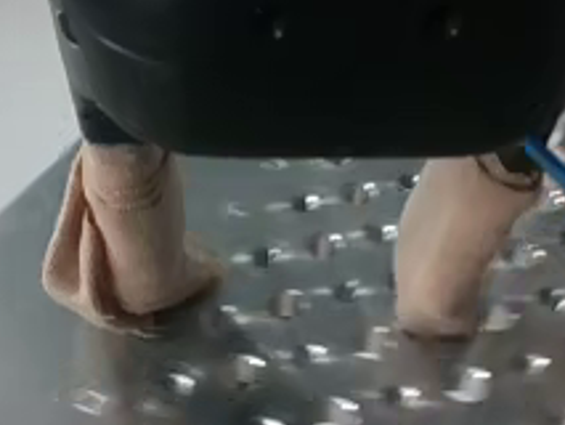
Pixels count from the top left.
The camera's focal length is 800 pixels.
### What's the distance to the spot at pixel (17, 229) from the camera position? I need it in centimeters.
18.8 cm.

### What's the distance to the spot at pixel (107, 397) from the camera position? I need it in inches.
6.2 in.

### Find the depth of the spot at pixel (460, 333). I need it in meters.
0.171 m.

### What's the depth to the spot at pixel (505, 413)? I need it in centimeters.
15.9 cm.

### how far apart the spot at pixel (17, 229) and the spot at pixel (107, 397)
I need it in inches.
2.1 in.

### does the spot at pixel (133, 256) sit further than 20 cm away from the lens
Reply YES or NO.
NO.

